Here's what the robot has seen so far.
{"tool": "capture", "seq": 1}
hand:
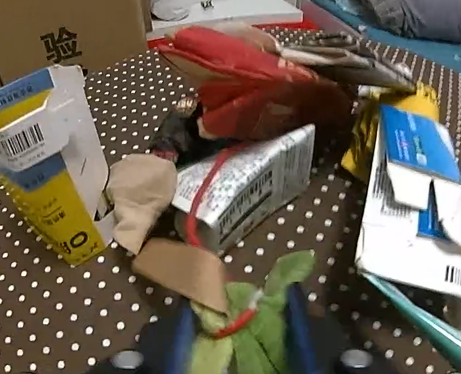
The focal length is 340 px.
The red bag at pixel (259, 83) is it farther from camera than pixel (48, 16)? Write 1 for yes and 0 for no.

0

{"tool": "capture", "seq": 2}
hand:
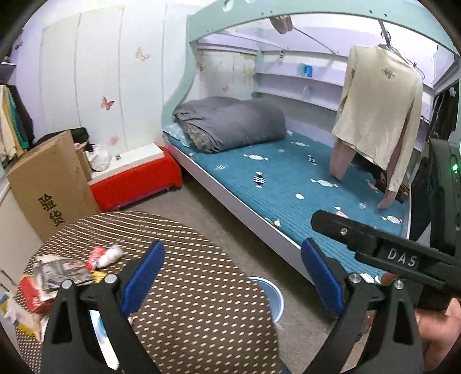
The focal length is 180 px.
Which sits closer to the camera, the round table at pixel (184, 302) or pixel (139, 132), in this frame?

the round table at pixel (184, 302)

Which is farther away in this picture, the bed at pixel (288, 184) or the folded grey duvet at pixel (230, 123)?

the folded grey duvet

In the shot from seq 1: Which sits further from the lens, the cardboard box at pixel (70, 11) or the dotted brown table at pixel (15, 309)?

the cardboard box

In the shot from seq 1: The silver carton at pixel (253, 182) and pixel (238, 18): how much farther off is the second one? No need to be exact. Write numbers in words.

one thousand one hundred thirty-six millimetres

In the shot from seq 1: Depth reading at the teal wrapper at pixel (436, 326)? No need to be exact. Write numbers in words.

eighty-nine millimetres

